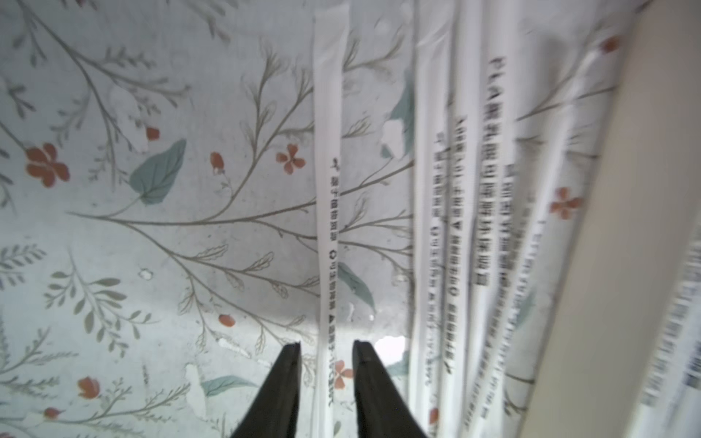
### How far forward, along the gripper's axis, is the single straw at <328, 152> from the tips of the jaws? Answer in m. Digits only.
0.043

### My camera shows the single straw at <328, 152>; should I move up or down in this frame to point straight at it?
up

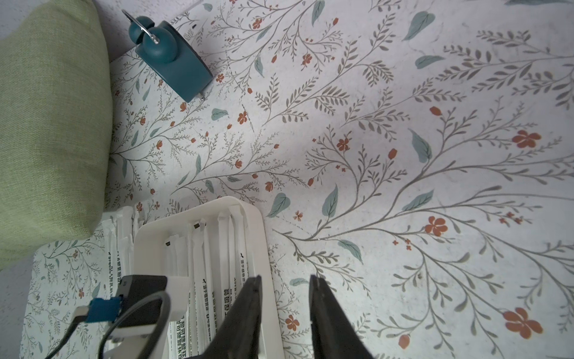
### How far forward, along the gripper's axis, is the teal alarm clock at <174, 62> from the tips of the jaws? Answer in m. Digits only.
0.227

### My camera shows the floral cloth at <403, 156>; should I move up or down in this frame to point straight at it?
up

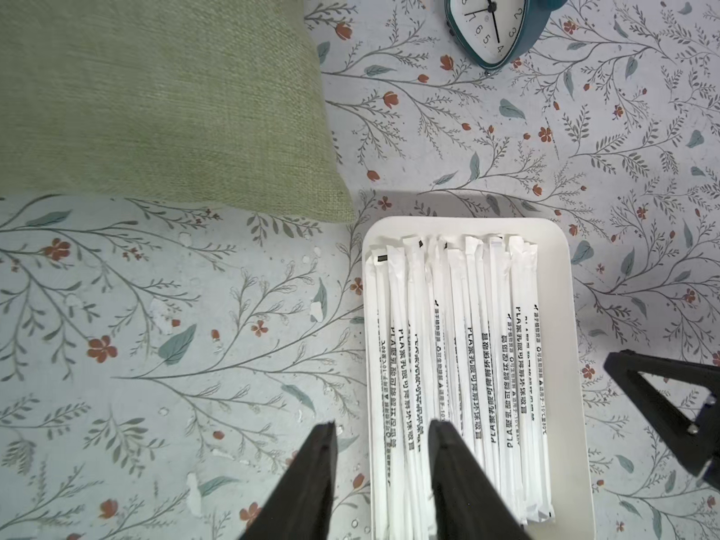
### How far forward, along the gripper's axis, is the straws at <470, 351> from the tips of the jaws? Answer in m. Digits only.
0.140

